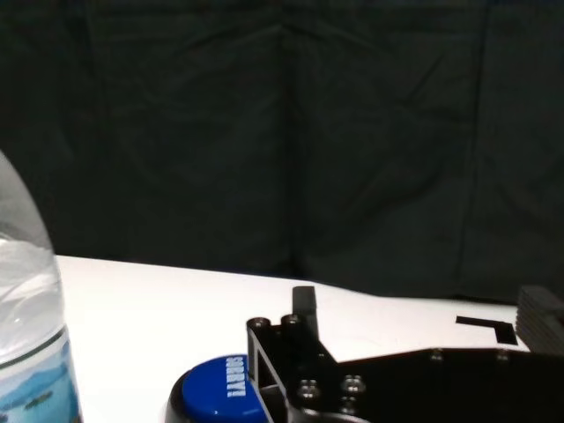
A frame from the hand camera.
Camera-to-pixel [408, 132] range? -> 46.6 cm
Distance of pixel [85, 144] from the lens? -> 55.3 cm
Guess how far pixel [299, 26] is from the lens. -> 47.6 cm
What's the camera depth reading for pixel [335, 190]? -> 51.1 cm
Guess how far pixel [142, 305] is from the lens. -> 50.1 cm
